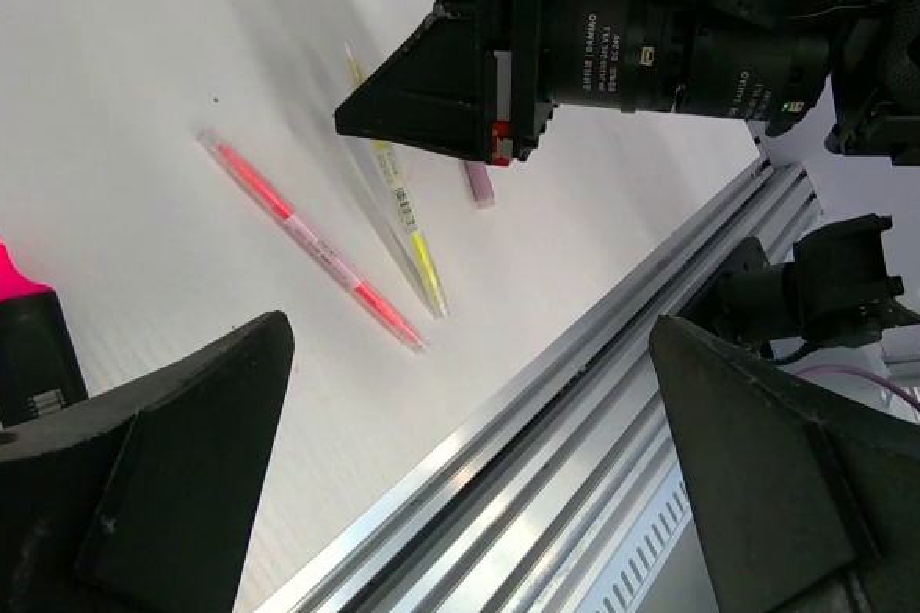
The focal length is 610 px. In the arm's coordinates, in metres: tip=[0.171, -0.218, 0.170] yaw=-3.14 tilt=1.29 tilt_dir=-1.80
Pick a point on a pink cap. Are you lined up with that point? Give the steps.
Pink cap: pixel (3, 281)
Spot straight below the gripper: (246, 393)
Error right in the picture ≈ -0.094 m
Error up in the picture ≈ 0.029 m
Picture right, in the arm's axes = (cos(yaw), sin(yaw)) = (cos(-3.14), sin(-3.14)) = (-1.000, -0.002)
Picture up, in the arm's axes = (-sin(yaw), cos(yaw)) = (0.002, -1.000)
Move = error right * picture right + error up * picture up = -0.094 * (-1.000, -0.002) + 0.029 * (0.002, -1.000) = (0.094, -0.029) m
Target = tip + move = (0.171, -0.218) + (0.094, -0.029) = (0.265, -0.247) m
Distance to move = sqrt(0.094^2 + (-0.029)^2) = 0.098 m
Lined up (within 0.02 m)? 0.098 >= 0.02, so no
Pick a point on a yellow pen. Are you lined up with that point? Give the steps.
Yellow pen: pixel (386, 159)
Spot straight below the gripper: (246, 393)
Error right in the picture ≈ 0.059 m
Error up in the picture ≈ 0.136 m
Picture right, in the arm's axes = (cos(yaw), sin(yaw)) = (cos(-3.14), sin(-3.14)) = (-1.000, -0.002)
Picture up, in the arm's axes = (-sin(yaw), cos(yaw)) = (0.002, -1.000)
Move = error right * picture right + error up * picture up = 0.059 * (-1.000, -0.002) + 0.136 * (0.002, -1.000) = (-0.059, -0.136) m
Target = tip + move = (0.171, -0.218) + (-0.059, -0.136) = (0.112, -0.354) m
Distance to move = sqrt((-0.059)^2 + (-0.136)^2) = 0.148 m
Lined up (within 0.02 m)? 0.148 >= 0.02, so no
